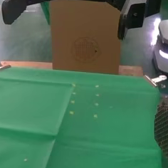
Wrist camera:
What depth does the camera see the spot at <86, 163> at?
Close to 758 mm.
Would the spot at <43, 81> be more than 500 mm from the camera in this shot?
yep
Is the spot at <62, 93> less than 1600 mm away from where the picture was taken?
yep
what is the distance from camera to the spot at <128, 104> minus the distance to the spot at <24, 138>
206 mm.
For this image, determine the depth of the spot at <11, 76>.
Close to 1049 mm.
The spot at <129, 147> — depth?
Estimated at 832 mm.
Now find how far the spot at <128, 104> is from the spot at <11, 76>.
Straight line: 398 mm.
